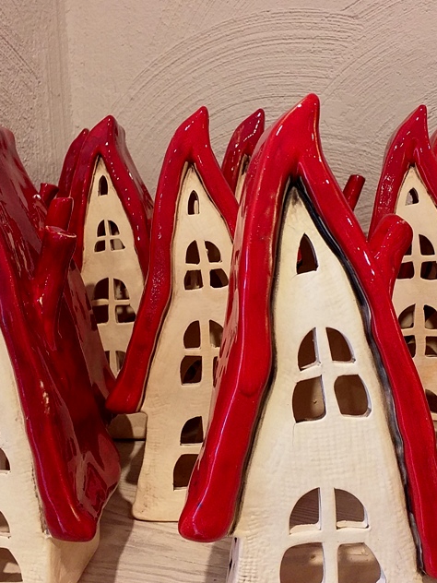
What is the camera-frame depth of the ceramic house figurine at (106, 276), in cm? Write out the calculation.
Edges: (79, 134), (144, 436)
Real size across the view ≈ 26.5 cm
Size in pixels = sqrt((144 - 79)^2 + (436 - 134)^2) = 309 px
Focal length ≈ 680 px
Depth = focal length * real size / size in pixels = 680 * 26.5 / 309 = 58.3 cm
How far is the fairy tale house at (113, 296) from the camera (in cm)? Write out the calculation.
Edges: (79, 134), (144, 436)
Real size across the view ≈ 26.4 cm
Size in pixels = sqrt((144 - 79)^2 + (436 - 134)^2) = 309 px
Depth = focal length * real size / size in pixels = 680 * 26.4 / 309 = 58.1 cm
